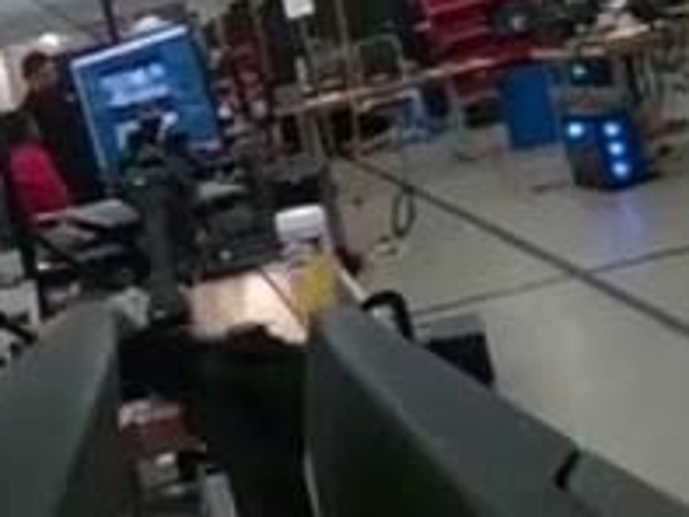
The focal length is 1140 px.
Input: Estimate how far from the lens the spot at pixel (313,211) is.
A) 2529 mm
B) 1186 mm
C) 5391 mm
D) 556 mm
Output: A) 2529 mm
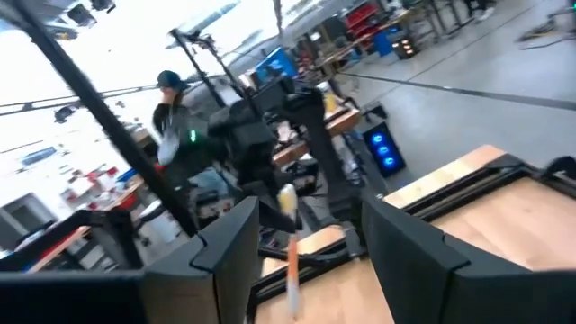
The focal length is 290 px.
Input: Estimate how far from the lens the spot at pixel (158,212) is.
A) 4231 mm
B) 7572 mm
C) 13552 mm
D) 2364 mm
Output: A) 4231 mm
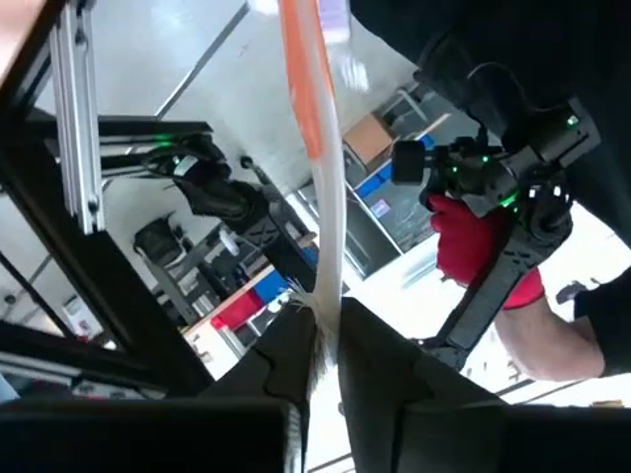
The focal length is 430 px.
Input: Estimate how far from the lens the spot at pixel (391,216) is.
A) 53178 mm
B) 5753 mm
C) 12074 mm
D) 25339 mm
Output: B) 5753 mm
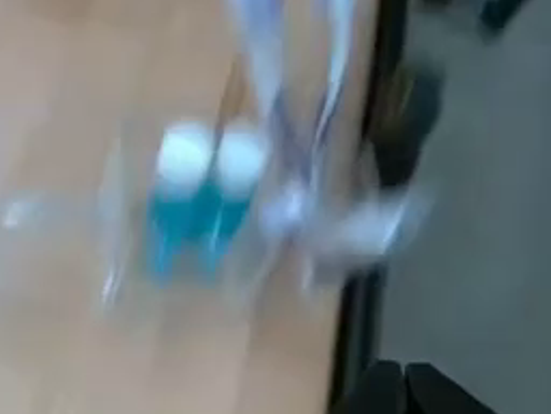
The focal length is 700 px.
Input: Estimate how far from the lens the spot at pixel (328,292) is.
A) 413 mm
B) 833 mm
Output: A) 413 mm
